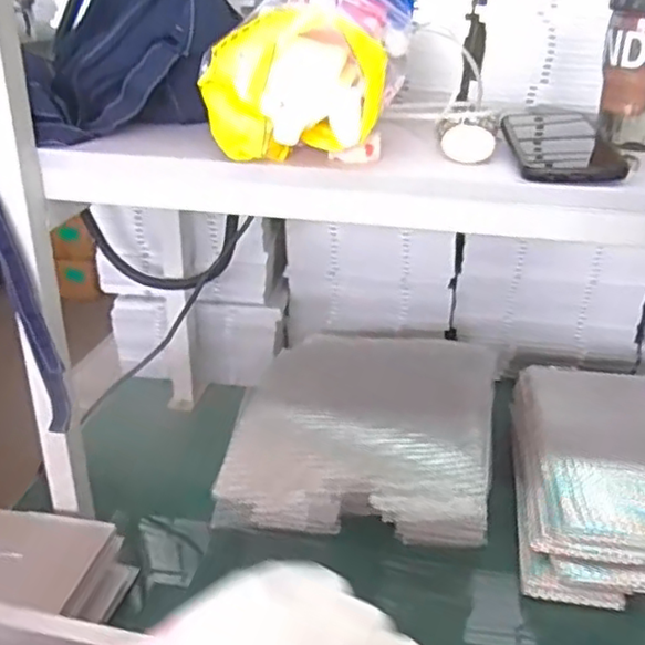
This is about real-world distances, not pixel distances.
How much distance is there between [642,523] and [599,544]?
0.051 metres

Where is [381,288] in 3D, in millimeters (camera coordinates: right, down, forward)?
(91, -53, 1120)

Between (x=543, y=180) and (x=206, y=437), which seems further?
(x=206, y=437)

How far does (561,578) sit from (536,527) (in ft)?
0.188

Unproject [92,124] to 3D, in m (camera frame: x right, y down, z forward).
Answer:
(-0.214, -0.185, 0.676)

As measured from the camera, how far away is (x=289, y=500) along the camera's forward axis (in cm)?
75.9

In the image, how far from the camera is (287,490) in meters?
0.765

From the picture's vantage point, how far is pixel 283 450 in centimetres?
79.7

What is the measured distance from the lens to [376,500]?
2.441 ft

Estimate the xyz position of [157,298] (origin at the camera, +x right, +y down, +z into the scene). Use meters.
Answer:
(-0.249, -0.037, 1.096)

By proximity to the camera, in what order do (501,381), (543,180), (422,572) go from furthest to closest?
1. (501,381)
2. (422,572)
3. (543,180)

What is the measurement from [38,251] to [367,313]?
57.8 centimetres

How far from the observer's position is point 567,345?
3.739ft

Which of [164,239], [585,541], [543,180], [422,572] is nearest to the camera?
[543,180]

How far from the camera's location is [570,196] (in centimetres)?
58.4

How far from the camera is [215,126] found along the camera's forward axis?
1.985ft

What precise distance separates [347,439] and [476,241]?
434 millimetres

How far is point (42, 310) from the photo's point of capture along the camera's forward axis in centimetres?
68.9

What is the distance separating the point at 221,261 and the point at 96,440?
36.9 centimetres

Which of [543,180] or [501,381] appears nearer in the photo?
[543,180]

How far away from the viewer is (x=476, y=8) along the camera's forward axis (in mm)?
924

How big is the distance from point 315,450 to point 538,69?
22.76 inches

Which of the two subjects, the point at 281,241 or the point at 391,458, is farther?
the point at 281,241
